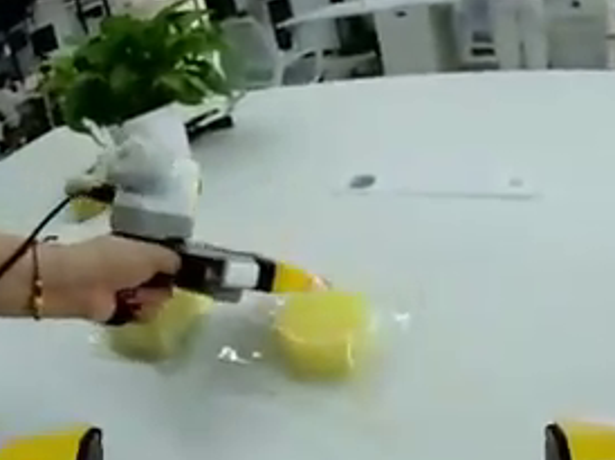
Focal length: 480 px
Q1. check: width of the yellow silicone block at pixel (324, 328) < 10 centimetres?
A1. Yes.

